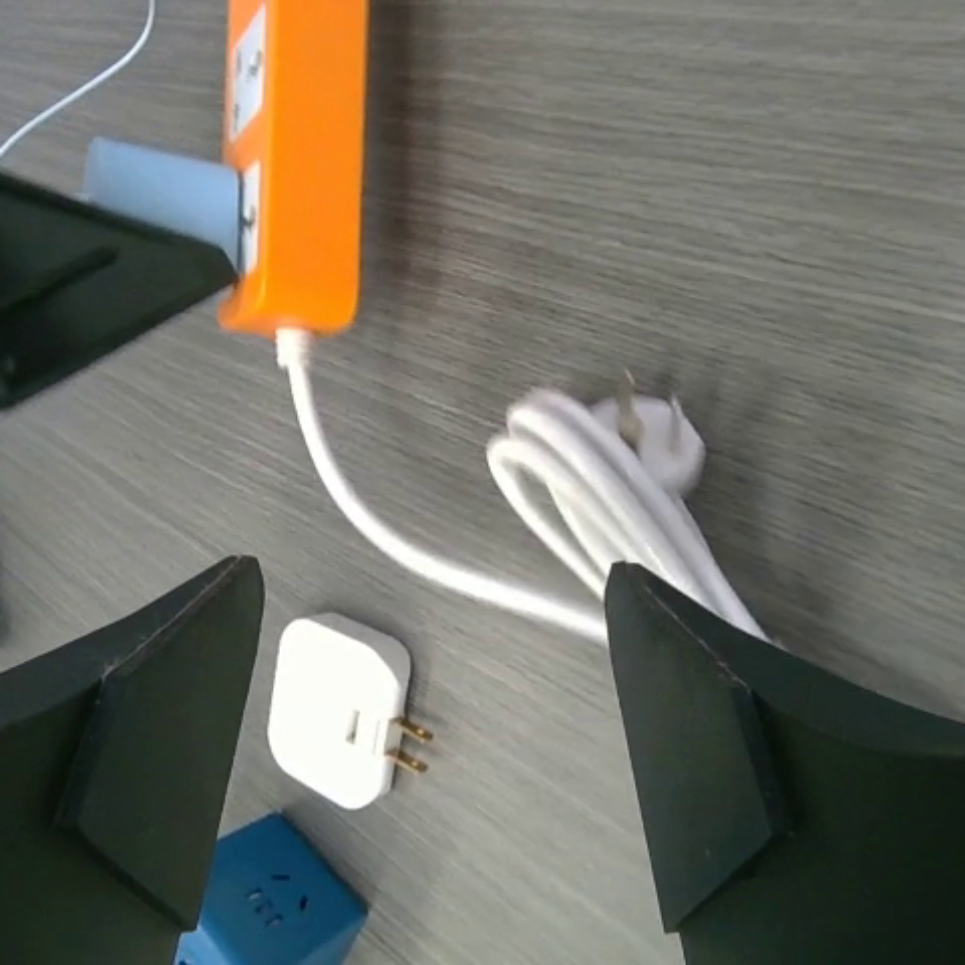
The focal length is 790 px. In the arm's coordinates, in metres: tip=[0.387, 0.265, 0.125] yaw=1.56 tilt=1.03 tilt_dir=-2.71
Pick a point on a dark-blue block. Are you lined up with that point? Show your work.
Dark-blue block: pixel (278, 909)
Where the gripper would land if lowered straight down: (594, 553)
Gap right in the image ≈ -0.131 m
Gap up in the image ≈ -0.140 m
Image right, in the arm's axes = (cos(yaw), sin(yaw)) = (cos(1.56), sin(1.56)) = (0.011, 1.000)
Image up, in the arm's axes = (-sin(yaw), cos(yaw)) = (-1.000, 0.011)
Move = gap right · image right + gap up · image up = -0.131 · (0.011, 1.000) + (-0.140) · (-1.000, 0.011) = (0.139, -0.133) m
New position = tip + move = (0.387, 0.265) + (0.139, -0.133) = (0.526, 0.132) m
Length of the move = √(0.139² + (-0.133)²) = 0.192 m
Lined up (within 0.02 m)? 0.192 ≥ 0.02, so no
